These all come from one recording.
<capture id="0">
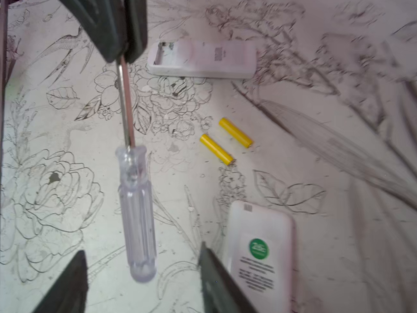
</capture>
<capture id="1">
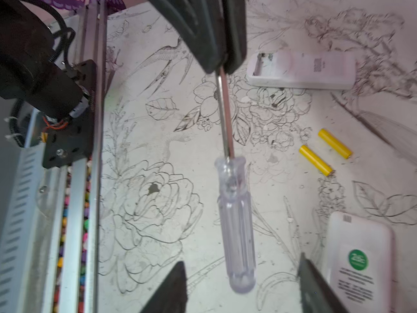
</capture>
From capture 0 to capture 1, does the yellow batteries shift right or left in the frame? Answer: right
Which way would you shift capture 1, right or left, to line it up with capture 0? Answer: left
